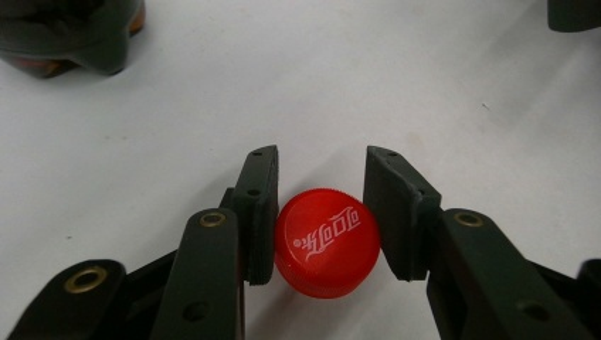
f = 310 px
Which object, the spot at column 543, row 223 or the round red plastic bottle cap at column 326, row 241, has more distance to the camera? spot at column 543, row 223
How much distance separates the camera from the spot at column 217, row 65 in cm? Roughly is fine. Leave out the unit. 14
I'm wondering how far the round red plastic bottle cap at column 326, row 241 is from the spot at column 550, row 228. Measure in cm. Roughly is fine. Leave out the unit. 12
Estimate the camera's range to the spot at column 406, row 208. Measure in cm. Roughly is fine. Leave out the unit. 8
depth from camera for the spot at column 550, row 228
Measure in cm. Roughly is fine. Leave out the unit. 14
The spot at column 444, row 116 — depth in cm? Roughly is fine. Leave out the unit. 15
